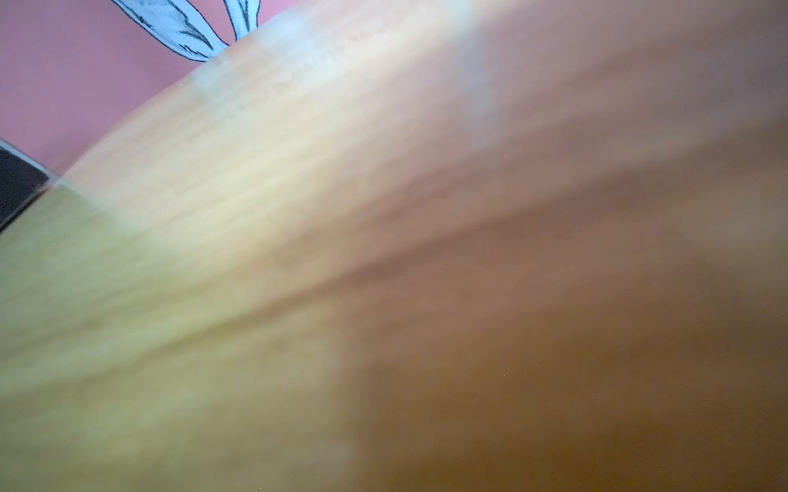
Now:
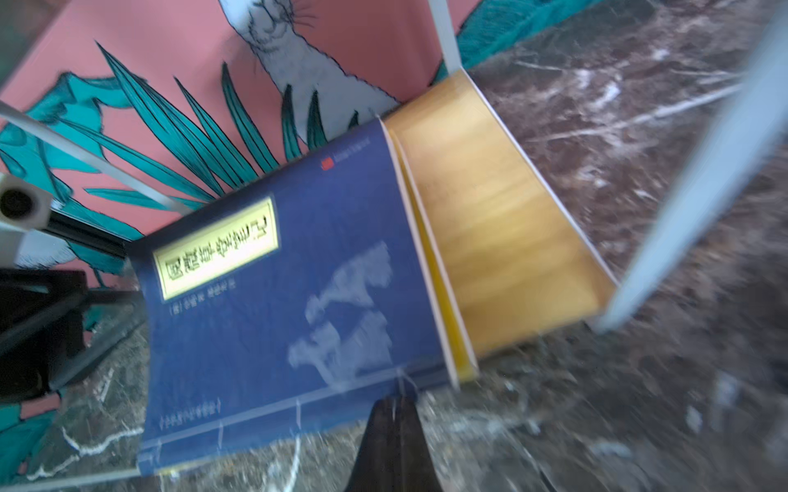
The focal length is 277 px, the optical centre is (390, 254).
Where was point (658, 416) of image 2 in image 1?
out of view
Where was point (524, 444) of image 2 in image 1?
out of view
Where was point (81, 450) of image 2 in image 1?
out of view
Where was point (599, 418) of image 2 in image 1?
out of view
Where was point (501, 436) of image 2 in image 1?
out of view
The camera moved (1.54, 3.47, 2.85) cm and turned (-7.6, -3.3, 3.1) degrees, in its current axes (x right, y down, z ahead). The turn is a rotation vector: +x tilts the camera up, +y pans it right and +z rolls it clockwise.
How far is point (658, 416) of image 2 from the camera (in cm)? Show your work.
In image 1: out of view, so can't triangulate
Depth ≈ 12.4 cm
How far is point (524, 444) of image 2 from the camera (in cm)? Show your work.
In image 1: out of view, so can't triangulate
Depth ≈ 14.2 cm
